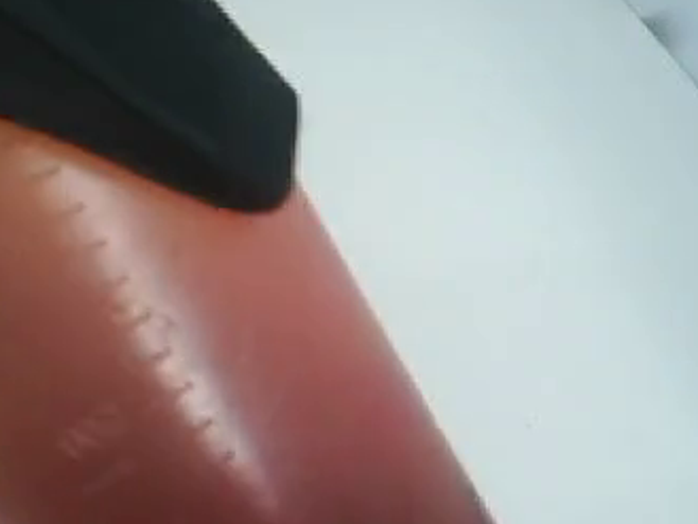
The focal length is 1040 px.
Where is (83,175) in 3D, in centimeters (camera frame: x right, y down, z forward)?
(-2.8, -0.9, 11.0)

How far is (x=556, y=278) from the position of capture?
0.501 metres

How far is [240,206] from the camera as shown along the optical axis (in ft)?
0.381

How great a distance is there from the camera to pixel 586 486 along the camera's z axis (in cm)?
41.7

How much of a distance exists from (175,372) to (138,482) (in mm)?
12

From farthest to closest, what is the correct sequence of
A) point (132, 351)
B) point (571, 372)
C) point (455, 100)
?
point (455, 100) → point (571, 372) → point (132, 351)

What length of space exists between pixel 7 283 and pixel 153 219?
1.6 centimetres

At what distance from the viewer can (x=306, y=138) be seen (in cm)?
55.2

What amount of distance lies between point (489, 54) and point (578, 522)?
0.321 metres

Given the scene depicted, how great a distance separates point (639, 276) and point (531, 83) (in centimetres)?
15.9

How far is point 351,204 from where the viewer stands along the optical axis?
51.9 cm

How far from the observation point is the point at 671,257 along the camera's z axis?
20.51 inches

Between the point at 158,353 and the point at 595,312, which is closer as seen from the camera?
the point at 158,353

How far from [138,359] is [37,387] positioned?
1.1cm

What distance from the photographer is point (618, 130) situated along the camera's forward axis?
59.3 cm

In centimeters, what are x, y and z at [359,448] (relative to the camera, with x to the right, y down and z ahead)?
(0.1, 2.1, 11.8)

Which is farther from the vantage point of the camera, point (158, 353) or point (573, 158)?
point (573, 158)

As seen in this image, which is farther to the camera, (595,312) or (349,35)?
(349,35)

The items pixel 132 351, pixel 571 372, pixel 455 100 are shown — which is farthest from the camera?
pixel 455 100

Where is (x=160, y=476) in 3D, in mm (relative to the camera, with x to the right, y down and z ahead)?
(-20, 22, 109)

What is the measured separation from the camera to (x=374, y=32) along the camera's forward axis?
2.078 feet

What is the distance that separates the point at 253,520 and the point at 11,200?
0.137 ft

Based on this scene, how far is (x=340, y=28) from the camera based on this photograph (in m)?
0.632
